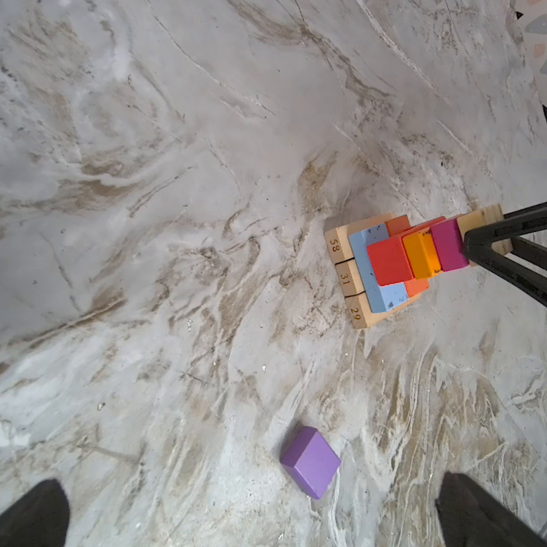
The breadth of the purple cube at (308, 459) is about 3.5 cm.
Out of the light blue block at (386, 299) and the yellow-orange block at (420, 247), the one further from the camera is the light blue block.
